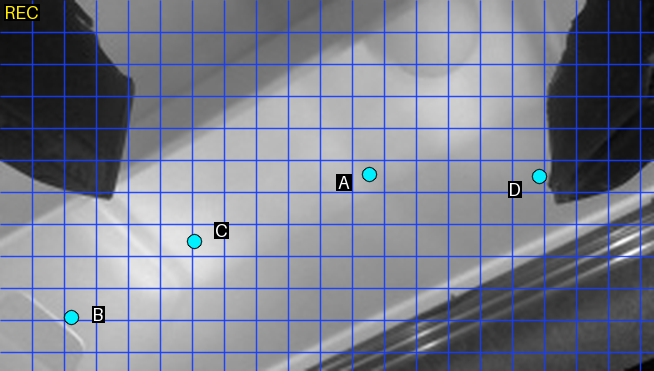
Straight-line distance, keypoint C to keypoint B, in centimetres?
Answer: About 7 cm apart.
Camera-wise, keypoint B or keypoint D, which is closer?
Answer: Keypoint D is in front.
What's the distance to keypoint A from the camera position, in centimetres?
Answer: The depth is 27 cm.
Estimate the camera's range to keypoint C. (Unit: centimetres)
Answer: Around 29 cm.
